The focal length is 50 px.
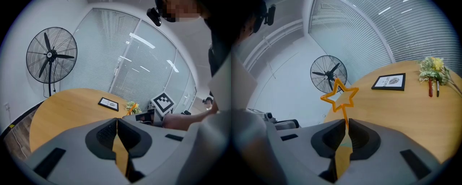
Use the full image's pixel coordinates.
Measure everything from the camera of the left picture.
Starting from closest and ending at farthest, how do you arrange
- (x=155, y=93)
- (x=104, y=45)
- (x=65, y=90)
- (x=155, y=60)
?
1. (x=65, y=90)
2. (x=104, y=45)
3. (x=155, y=60)
4. (x=155, y=93)

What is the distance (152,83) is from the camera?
948 millimetres

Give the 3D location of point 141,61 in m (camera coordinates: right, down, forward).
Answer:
(0.435, -0.532, 0.822)

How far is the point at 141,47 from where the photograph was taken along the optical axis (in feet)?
2.447

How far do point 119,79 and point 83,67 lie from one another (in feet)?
2.152

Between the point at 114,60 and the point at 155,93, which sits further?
the point at 155,93

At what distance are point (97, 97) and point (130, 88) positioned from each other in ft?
1.995

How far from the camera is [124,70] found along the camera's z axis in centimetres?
86.5

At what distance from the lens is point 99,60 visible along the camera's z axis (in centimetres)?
79.1

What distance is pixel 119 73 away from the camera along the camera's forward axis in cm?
87.6

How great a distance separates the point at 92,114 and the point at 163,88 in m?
1.402

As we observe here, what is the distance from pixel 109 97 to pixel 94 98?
0.765 feet

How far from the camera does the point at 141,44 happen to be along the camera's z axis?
726mm

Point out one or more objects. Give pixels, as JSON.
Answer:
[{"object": "star stick", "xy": [132, 108]}]

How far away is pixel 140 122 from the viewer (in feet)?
0.509

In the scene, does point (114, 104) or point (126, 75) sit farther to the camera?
point (126, 75)

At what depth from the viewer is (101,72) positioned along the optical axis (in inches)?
33.69

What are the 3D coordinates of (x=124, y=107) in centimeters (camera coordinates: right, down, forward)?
(9.7, 18.0, 62.7)
